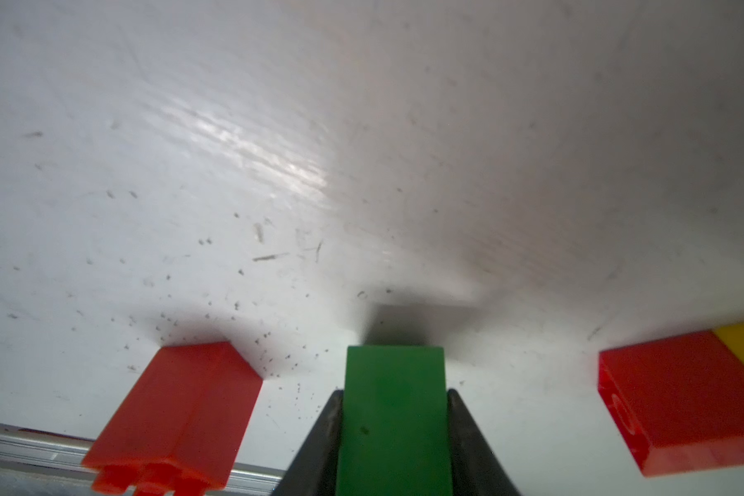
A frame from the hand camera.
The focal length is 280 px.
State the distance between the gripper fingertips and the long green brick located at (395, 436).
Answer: 1.4 cm
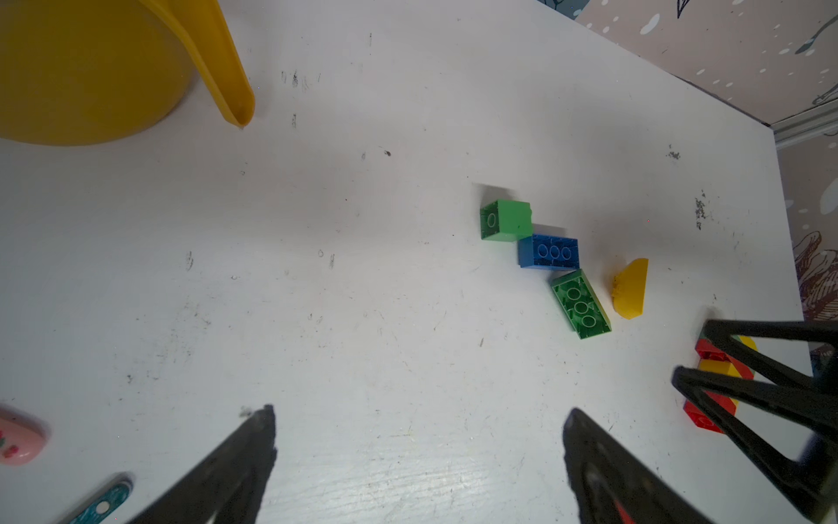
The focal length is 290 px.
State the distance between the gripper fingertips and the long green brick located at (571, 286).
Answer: 27.3 cm
